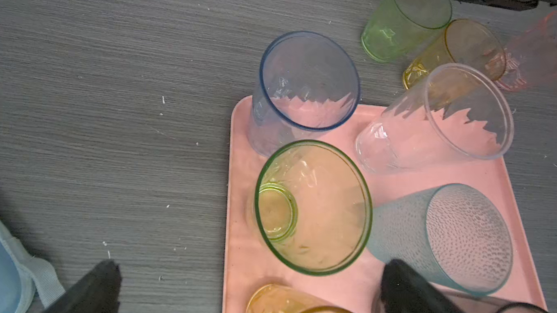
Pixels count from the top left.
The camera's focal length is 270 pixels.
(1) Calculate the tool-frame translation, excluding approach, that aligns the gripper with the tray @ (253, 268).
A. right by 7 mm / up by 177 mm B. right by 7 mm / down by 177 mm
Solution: B. right by 7 mm / down by 177 mm
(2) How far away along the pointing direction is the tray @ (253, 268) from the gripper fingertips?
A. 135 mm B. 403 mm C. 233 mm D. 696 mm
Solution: A. 135 mm
